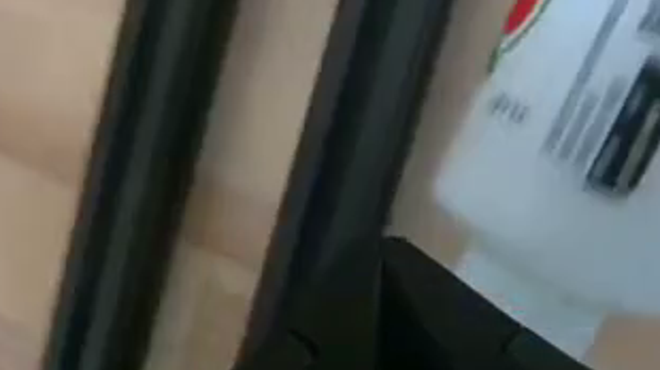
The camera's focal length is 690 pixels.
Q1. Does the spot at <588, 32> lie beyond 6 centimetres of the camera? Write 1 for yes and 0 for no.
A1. 1

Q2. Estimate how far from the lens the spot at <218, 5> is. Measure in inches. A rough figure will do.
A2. Maybe 6 inches.

